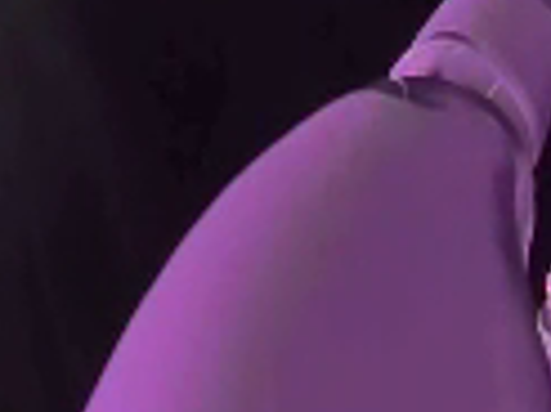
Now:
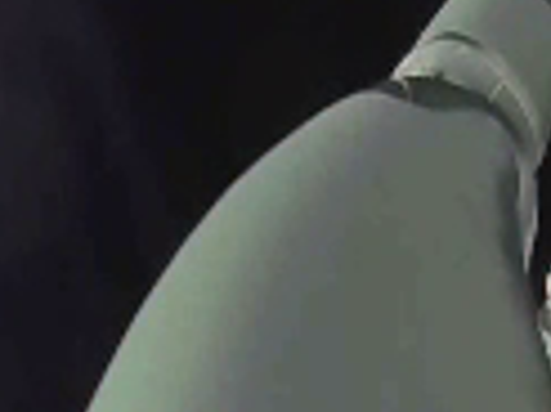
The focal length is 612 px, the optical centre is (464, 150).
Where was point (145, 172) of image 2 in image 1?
[128, 236]
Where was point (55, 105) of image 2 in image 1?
[42, 157]
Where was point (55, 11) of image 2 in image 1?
[45, 61]
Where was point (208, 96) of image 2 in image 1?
[193, 165]
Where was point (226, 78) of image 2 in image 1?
[211, 148]
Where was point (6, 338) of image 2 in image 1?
out of view
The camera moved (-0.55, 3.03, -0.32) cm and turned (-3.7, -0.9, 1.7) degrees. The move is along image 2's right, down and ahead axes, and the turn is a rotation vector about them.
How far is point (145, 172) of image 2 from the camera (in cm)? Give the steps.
Same point in image 1: (128, 236)
Lens distortion: too large to triangulate
Depth ≈ 68.3 cm
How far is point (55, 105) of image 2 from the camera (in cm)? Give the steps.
Same point in image 1: (42, 157)
Lens distortion: too large to triangulate
Depth ≈ 77.1 cm
